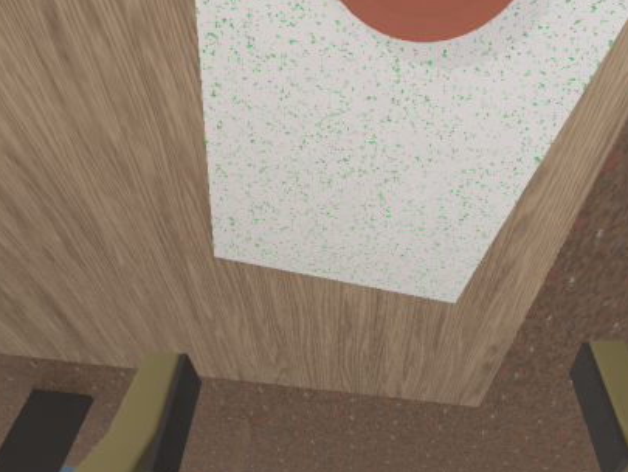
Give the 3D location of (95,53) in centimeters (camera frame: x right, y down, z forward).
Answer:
(-18.2, -15.4, 44.9)

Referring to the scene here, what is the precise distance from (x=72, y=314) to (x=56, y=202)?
0.280 m

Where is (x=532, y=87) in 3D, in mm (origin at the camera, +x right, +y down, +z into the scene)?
(176, -119, 387)

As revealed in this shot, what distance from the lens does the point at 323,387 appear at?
91.0cm

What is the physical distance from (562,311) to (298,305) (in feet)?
4.508

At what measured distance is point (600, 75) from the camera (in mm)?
369

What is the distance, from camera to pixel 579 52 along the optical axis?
0.357 m

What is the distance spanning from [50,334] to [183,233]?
0.434m

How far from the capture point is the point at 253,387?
2682 mm

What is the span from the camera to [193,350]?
87.2cm

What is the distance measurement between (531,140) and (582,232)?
115.2 cm

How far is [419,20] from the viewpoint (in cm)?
35.1

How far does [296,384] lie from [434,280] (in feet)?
1.354

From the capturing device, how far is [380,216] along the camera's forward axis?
21.17 inches

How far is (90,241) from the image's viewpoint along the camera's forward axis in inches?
26.45

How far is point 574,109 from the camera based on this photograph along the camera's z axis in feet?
1.299

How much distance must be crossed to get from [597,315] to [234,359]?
4.656ft

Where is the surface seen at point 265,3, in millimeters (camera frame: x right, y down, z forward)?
(-35, -173, 381)
